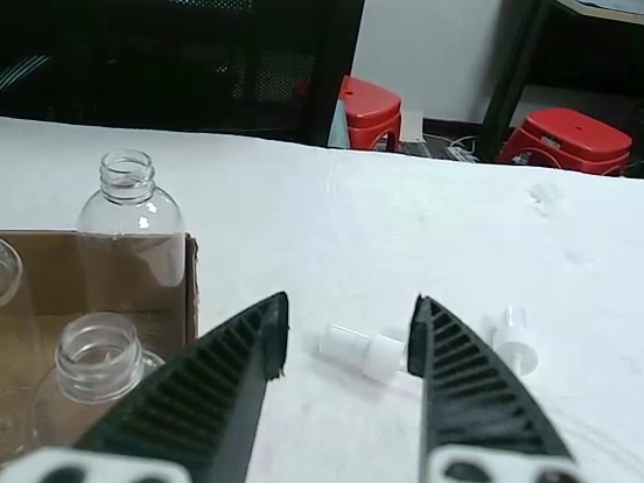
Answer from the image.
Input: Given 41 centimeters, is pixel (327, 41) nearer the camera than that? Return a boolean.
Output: False
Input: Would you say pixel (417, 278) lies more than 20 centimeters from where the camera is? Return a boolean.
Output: True
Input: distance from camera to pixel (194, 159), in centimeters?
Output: 46.9 centimeters or so.
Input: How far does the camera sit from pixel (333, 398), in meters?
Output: About 0.289 meters from the camera.
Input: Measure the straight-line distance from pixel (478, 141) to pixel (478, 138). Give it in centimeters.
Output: It comes to 1.8 centimeters.
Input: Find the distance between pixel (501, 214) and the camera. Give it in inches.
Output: I'd estimate 19.1 inches.
